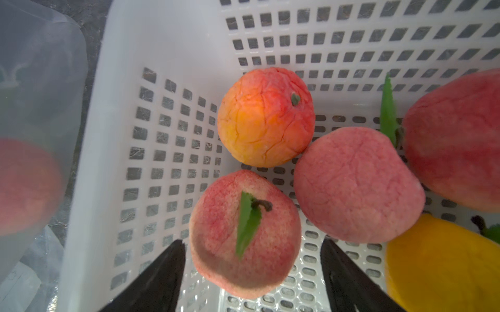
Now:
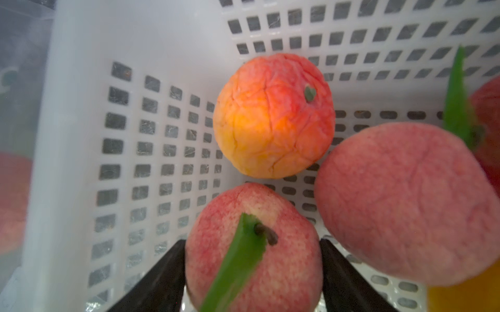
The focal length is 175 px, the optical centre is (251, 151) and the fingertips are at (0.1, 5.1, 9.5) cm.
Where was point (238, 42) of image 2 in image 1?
[239, 56]
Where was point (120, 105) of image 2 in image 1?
[147, 101]
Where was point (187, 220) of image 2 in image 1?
[192, 202]
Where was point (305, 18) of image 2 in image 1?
[292, 42]
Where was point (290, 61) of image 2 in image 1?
[281, 73]
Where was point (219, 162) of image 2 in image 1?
[219, 155]
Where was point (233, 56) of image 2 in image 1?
[235, 67]
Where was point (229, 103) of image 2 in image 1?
[233, 103]
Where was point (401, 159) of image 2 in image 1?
[345, 150]
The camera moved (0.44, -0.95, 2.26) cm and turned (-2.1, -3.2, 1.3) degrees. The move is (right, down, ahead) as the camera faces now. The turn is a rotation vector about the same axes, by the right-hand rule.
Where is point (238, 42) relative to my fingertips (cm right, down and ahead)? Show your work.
Match in image 1: (239, 56)
Lens distortion: small
With the camera's turn undone = (239, 56) rotated by (2.1, 3.2, -1.3) degrees = (246, 48)
Disparity in x = 246 − 238 = 8 px, too small to triangulate
Estimated depth ≈ 10.5 cm
Right of the camera ≈ -0.8 cm
Down from the camera ≈ -6.1 cm
Offset = (right, down, depth) − fingertips = (-0.8, -6.1, 10.5) − (0.1, 5.1, 9.5) = (-0.9, -11.2, 1.0) cm
Would the fingertips close on that exact spot? no
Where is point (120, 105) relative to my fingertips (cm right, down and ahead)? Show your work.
Match in image 1: (147, 101)
Lens distortion: small
With the camera's turn undone = (147, 101) rotated by (2.1, 3.2, -1.3) degrees = (158, 98)
Disparity in x = 158 − 120 = 38 px
Pixels from centre = 158 − 251 = -93 px
Depth = (focal length × move right − pixels from centre × move ahead) ÷ disparity = (175 × 0.44 − (-93) × 2.26) ÷ 38 = (77 − (-210.18)) ÷ 38 = 287.18 ÷ 38 = 7.6 cm
Right of the camera = (x − centre x) × depth ÷ focal length = (120 − 251) × 7.6 ÷ 175 = -5.7 cm
Down from the camera = (y − centre y) × depth ÷ focal length = (105 − 151) × 7.6 ÷ 175 = -2.0 cm
Offset = (right, down, depth) − fingertips = (-5.7, -2.0, 7.6) − (0.1, 5.1, 9.5) = (-5.8, -7.1, -1.9) cm
Would the fingertips close on that exact spot? no
